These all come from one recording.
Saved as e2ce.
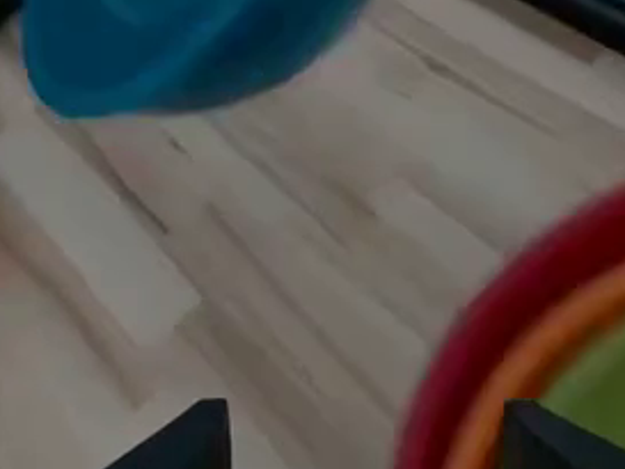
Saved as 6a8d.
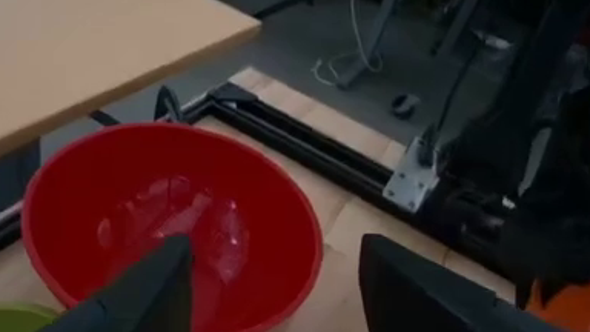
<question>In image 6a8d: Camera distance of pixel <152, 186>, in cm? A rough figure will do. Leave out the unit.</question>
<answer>50</answer>
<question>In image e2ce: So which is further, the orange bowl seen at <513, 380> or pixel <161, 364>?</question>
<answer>pixel <161, 364></answer>
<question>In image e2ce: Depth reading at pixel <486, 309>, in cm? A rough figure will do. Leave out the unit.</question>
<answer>23</answer>
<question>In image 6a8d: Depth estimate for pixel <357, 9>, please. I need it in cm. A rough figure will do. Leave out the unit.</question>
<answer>377</answer>
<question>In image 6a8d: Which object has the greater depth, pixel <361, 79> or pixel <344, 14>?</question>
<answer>pixel <344, 14></answer>
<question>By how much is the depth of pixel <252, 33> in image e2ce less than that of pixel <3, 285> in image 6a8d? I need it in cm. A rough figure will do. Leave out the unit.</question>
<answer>23</answer>
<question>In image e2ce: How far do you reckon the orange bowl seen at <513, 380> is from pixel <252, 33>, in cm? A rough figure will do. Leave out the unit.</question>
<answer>13</answer>
